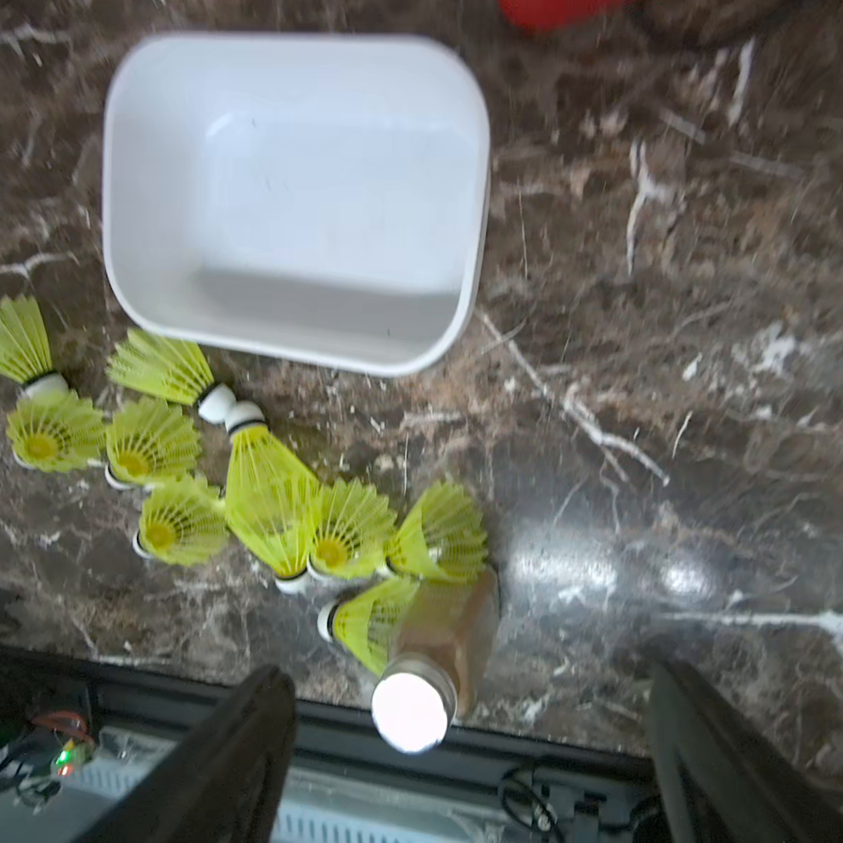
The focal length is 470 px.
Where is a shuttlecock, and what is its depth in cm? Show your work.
Pixel: (440, 542)
Opposite edges: (402, 523), (486, 540)
Span in the image = √((486 − 402)² + (540 − 523)²) = 86 px
True span ≈ 5.9 cm
Depth = focal length × true span ÷ span in the image = 470 × 5.9 ÷ 86 = 32.2 cm
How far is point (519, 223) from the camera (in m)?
0.305
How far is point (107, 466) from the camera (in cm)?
37.9
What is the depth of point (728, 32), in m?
0.267
